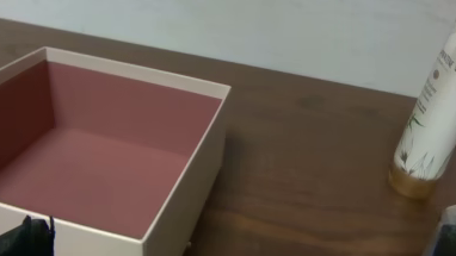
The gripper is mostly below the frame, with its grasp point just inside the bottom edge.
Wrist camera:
1. How far left or right should I steer the arm to line up with the tube at (437, 120)?
A) left 16.9 centimeters
B) right 16.9 centimeters
B
2. In the direction the gripper is pointing, how far off is the tube at (437, 120)?
A) 35.1 centimeters
B) 23.2 centimeters
B
